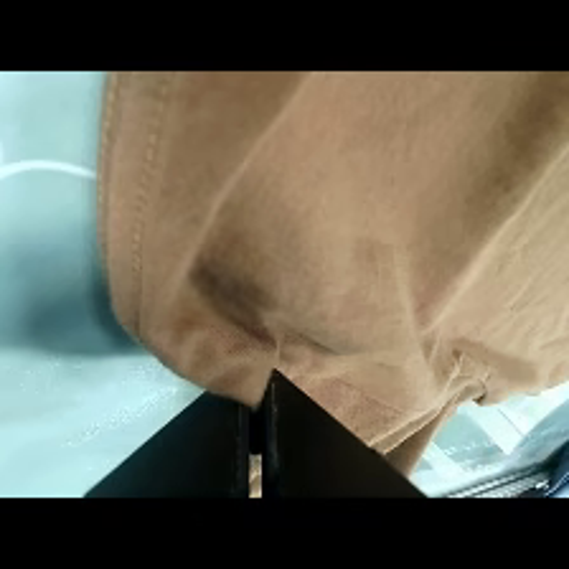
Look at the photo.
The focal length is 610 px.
Which of these two is further from the camera: the point at column 31, row 349, the point at column 29, row 458?
the point at column 29, row 458
the depth at the point at column 52, row 222?
10.4 centimetres
How far into the scene is the point at column 52, row 389, counting from the camera?
13.6 centimetres
